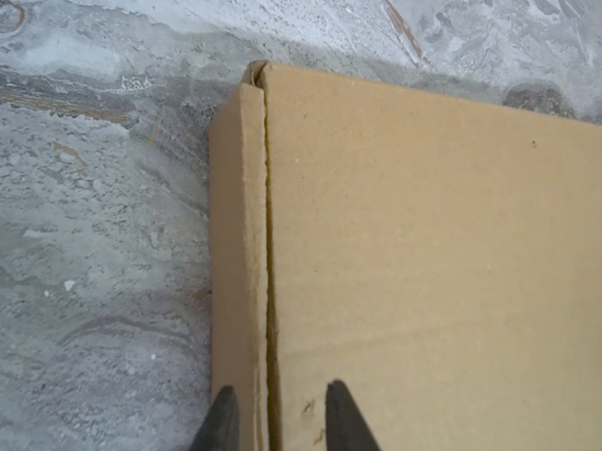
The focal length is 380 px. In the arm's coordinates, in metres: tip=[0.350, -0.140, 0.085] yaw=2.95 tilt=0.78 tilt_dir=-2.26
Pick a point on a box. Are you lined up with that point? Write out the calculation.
Box: at (433, 233)
Going straight down, the gripper lands at: (223, 368)
Gap right in the picture ≈ 0.085 m
Gap up in the picture ≈ 0.046 m
Picture right, in the arm's axes = (cos(yaw), sin(yaw)) = (cos(2.95), sin(2.95)) = (-0.982, 0.190)
Picture up, in the arm's axes = (-sin(yaw), cos(yaw)) = (-0.190, -0.982)
Move = gap right · picture right + gap up · picture up = 0.085 · (-0.982, 0.190) + 0.046 · (-0.190, -0.982) = (-0.092, -0.029) m
Target = tip + move = (0.350, -0.140) + (-0.092, -0.029) = (0.258, -0.169) m
Distance to move = √((-0.092)² + (-0.029)²) = 0.096 m
Lined up (within 0.02 m)? 0.096 ≥ 0.02, so no
